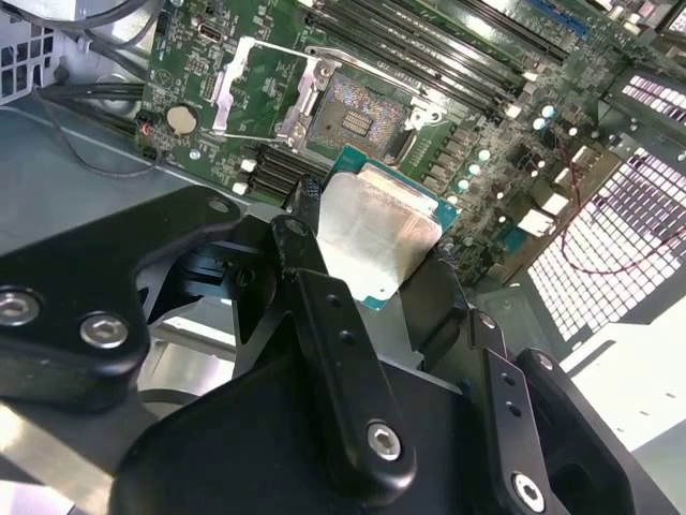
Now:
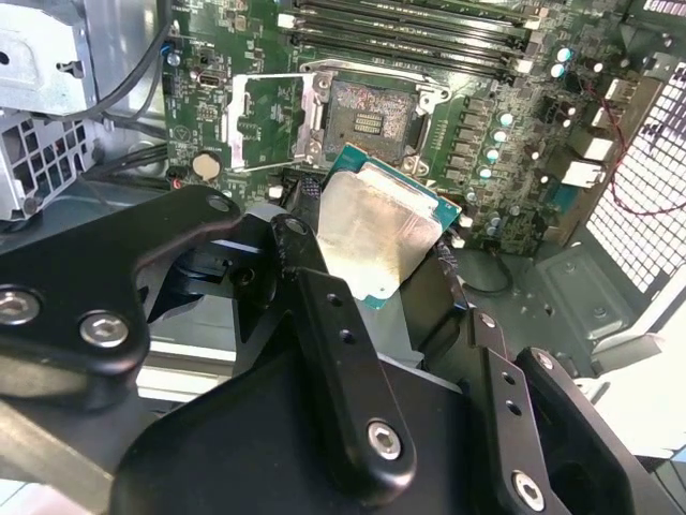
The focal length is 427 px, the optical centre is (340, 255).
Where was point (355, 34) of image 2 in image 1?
[368, 33]
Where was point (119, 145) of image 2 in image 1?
[88, 70]
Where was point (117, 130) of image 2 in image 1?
[91, 54]
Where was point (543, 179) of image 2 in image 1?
[501, 219]
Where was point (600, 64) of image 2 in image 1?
[575, 129]
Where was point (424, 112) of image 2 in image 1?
[413, 127]
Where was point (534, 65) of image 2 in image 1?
[520, 113]
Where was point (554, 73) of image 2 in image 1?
[536, 125]
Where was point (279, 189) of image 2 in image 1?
[252, 163]
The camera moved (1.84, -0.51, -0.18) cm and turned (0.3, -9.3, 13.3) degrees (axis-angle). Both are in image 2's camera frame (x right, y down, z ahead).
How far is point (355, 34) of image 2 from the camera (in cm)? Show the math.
Match in image 1: (368, 33)
Lens distortion: small
Without the rotation = (368, 33) rotated by (-0.3, 9.3, -13.3) degrees = (385, 24)
Disparity in x = 385 - 355 = 30 px
Pixels from centre = 385 - 340 = 45 px
Depth = (focal length * move right - pixels from centre * move ahead) / disparity = (427 * 1.84 - 45 * (-0.18)) / 30 = (785.68 - (-8.1)) / 30 = 793.78 / 30 = 26.5 cm
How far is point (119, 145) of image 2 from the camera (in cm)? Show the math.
Match in image 1: (88, 70)
Lens distortion: small
Without the rotation = (88, 70) rotated by (-0.3, 9.3, -13.3) degrees = (142, 138)
Disparity in x = 142 - 119 = 23 px
Pixels from centre = 142 - 340 = -198 px
Depth = (focal length * move right - pixels from centre * move ahead) / disparity = (427 * 1.84 - (-198) * (-0.18)) / 23 = (785.68 - 35.64) / 23 = 750.04 / 23 = 32.6 cm
